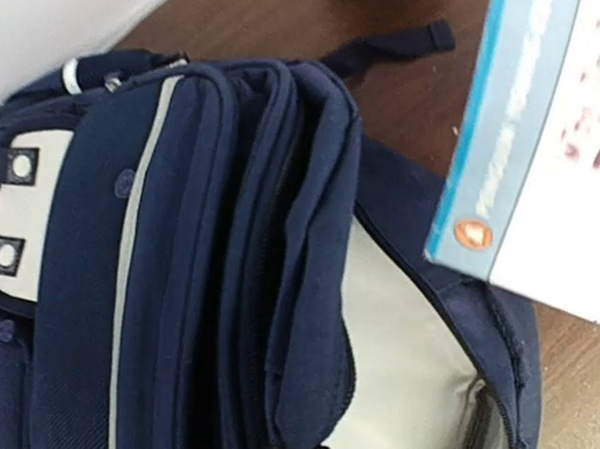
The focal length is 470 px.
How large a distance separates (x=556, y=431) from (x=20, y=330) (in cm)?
35.2

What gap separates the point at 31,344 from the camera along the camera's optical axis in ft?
0.816

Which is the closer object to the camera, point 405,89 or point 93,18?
point 405,89

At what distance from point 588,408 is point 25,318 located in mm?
368

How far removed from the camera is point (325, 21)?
365mm

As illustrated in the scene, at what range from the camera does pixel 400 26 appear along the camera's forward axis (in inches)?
13.58

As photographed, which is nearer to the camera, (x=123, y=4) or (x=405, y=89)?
(x=405, y=89)

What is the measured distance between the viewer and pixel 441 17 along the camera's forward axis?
33.8 centimetres

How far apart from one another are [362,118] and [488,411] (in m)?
0.222

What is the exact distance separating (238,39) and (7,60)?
24.1 centimetres

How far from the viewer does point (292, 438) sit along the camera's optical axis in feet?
0.293

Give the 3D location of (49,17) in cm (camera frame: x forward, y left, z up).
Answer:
(37.9, 24.4, 20.3)

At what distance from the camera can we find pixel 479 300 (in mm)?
214

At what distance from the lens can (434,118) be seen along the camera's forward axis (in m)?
0.321

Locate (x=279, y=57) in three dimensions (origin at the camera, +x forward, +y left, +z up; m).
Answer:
(0.373, 0.016, 0.140)

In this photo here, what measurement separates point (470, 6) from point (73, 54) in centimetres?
39.1

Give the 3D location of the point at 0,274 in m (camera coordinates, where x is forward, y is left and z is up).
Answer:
(0.261, 0.196, -0.032)

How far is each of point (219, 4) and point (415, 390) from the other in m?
0.366

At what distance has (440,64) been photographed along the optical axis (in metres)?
0.329

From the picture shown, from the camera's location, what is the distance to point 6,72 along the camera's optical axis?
1.302 ft
